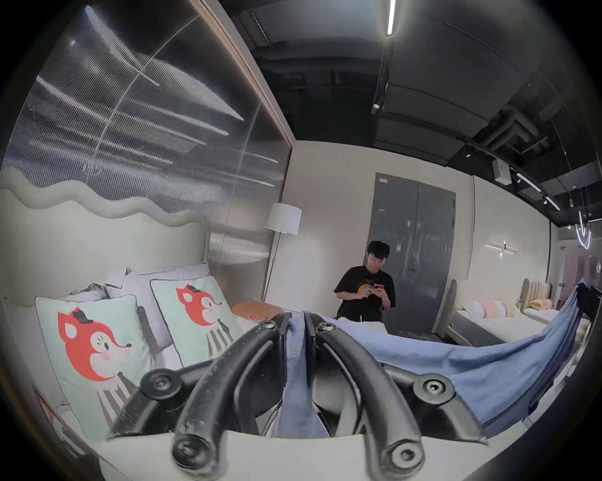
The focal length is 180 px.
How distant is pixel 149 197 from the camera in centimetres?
71.4

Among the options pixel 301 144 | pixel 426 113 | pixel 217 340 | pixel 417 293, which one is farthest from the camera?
pixel 301 144

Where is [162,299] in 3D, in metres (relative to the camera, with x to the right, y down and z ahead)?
(-0.570, 0.245, 0.563)

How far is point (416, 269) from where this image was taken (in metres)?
2.291

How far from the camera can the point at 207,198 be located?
121.7cm

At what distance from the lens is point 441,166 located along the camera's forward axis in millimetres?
2214

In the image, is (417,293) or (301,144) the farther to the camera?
(301,144)

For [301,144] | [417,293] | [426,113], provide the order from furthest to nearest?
1. [301,144]
2. [417,293]
3. [426,113]

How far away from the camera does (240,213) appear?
67.55 inches

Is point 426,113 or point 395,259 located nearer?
point 426,113

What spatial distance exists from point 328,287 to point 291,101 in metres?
3.516

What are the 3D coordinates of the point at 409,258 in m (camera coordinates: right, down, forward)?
(1.587, 0.262, 2.325)

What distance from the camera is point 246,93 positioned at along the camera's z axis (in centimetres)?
129.5

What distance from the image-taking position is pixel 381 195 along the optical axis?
2.447 m

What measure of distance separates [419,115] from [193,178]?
7.936 ft

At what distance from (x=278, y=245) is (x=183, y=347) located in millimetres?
2199

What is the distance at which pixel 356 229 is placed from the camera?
2.484m

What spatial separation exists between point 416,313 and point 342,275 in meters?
1.383

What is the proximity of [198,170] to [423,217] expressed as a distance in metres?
2.859

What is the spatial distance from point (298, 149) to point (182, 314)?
113.44 inches

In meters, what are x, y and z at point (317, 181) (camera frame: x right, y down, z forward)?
(0.241, -0.912, 2.650)

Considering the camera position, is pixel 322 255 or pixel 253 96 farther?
pixel 322 255

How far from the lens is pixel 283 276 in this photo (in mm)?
2619
